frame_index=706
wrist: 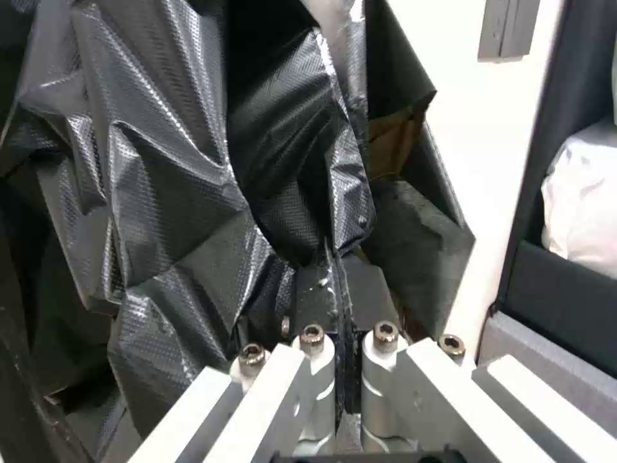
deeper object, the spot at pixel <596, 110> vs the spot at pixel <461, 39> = spot at pixel <596, 110>
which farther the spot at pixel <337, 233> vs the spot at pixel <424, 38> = spot at pixel <424, 38>
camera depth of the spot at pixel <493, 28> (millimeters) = 507
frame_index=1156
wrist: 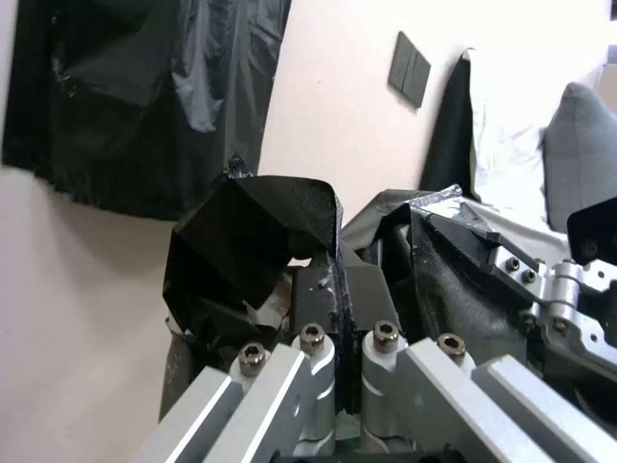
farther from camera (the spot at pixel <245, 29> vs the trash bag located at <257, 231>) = spot at pixel <245, 29>
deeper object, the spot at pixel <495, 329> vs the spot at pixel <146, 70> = spot at pixel <146, 70>
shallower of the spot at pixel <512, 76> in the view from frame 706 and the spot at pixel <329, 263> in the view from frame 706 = spot at pixel <329, 263> in the view from frame 706
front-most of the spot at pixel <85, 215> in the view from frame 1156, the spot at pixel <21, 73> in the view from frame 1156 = spot at pixel <21, 73> in the view from frame 1156
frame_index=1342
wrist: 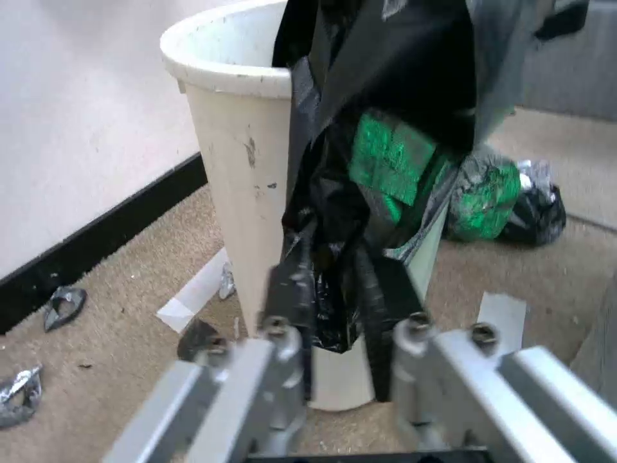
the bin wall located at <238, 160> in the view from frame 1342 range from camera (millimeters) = 199
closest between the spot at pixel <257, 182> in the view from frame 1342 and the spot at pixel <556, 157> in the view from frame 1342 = spot at pixel <257, 182> in the view from frame 1342
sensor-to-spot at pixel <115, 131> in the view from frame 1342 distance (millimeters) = 488
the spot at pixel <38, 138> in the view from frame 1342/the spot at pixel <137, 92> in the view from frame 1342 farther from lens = spot at pixel <137, 92> in the view from frame 1342
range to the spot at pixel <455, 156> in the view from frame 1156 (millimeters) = 924
